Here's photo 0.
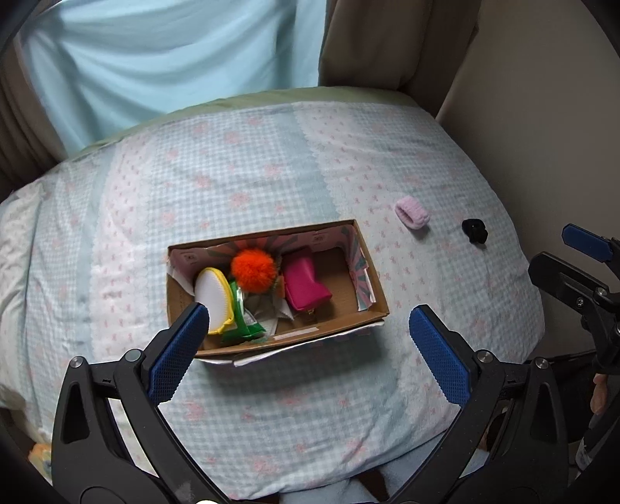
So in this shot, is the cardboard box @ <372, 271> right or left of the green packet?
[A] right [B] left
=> A
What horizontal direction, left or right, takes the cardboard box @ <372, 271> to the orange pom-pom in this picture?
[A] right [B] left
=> B
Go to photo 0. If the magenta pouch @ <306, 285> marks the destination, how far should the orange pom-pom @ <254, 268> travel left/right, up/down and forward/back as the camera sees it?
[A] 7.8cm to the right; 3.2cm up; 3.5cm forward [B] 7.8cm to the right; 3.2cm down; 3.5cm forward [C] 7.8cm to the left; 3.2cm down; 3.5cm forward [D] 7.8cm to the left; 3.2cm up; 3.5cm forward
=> B
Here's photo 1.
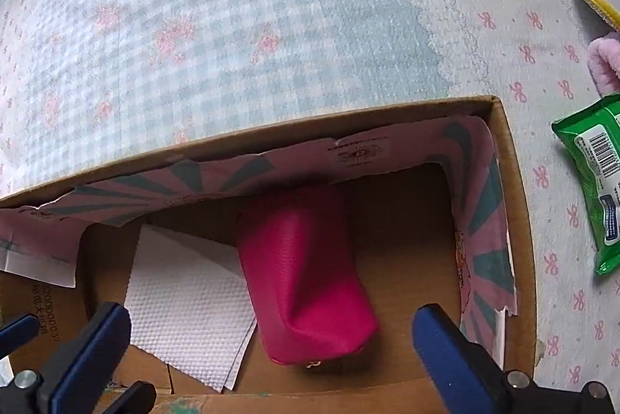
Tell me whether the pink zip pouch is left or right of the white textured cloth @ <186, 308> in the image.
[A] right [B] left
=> A
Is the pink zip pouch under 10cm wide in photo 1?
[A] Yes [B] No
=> A
